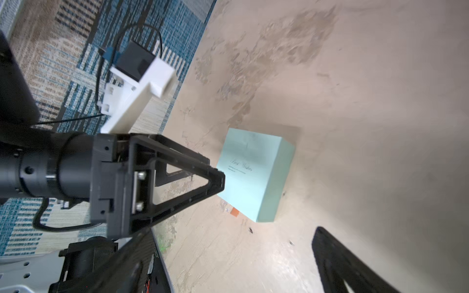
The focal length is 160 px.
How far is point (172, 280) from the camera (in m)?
0.307
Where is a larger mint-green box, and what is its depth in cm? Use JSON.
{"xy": [256, 157], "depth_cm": 20.4}
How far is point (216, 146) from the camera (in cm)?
32.4
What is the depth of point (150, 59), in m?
0.163
